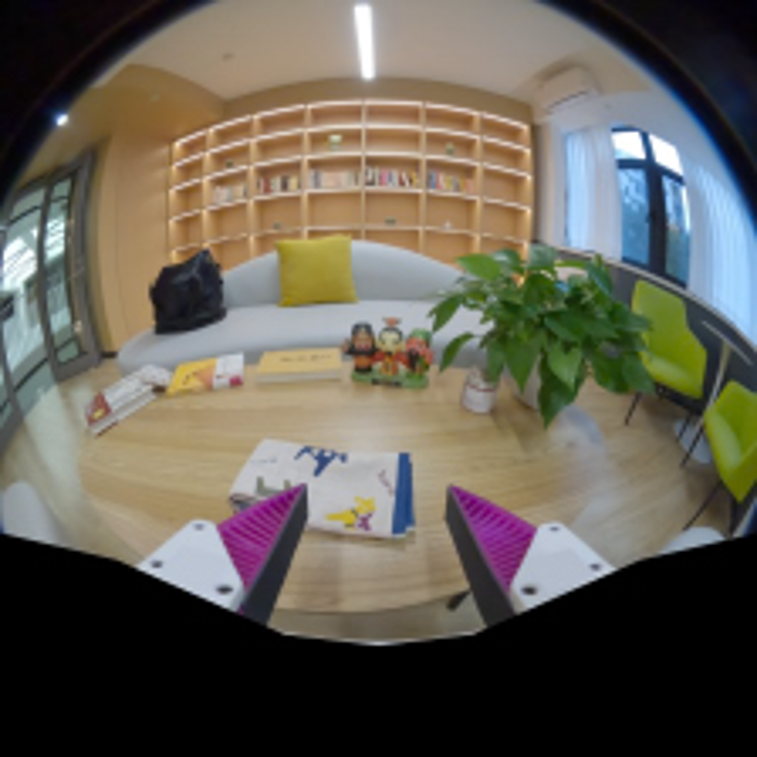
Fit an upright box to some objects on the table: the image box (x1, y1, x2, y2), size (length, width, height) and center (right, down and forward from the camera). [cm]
1. stack of magazines: [230, 439, 416, 537], [24.1, 13.9, 3.6], [-7.1, 14.5, 38.2] cm

